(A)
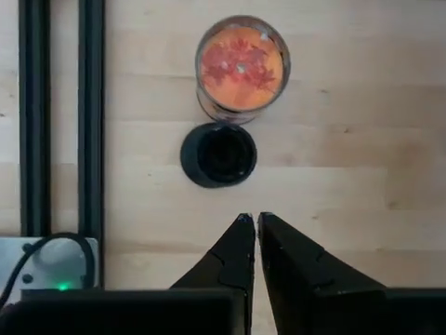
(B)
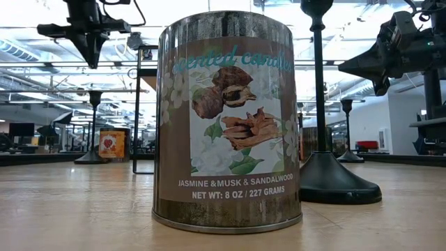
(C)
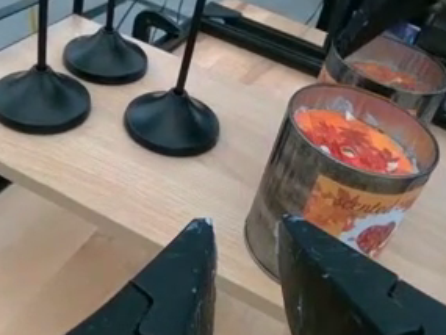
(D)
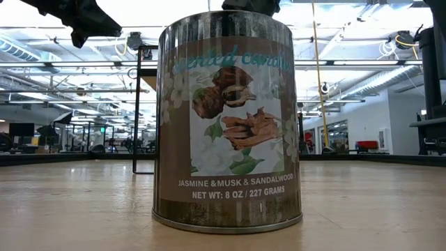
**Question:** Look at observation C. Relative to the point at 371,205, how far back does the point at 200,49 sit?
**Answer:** about 21.3 inches

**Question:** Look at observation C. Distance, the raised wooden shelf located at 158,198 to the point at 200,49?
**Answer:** about 20.1 inches

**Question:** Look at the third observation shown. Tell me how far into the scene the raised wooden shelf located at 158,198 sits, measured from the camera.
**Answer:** about 12.0 inches

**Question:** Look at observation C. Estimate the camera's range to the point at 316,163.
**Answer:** about 9.1 inches

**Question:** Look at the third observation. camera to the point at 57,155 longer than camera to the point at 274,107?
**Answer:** no

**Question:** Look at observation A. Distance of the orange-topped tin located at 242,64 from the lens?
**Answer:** about 10.0 inches

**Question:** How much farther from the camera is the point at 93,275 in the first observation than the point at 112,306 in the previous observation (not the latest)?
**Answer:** 8.7 inches

